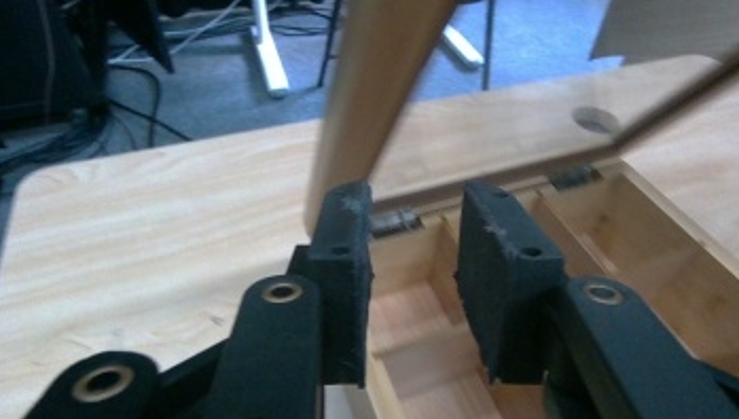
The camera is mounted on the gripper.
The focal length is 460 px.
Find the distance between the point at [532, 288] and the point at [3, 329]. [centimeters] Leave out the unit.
35.0
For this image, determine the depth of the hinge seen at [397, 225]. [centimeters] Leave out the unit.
27.1
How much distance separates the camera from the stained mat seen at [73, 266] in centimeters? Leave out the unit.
no stained mat in this image
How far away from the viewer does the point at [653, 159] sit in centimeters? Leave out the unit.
43.8
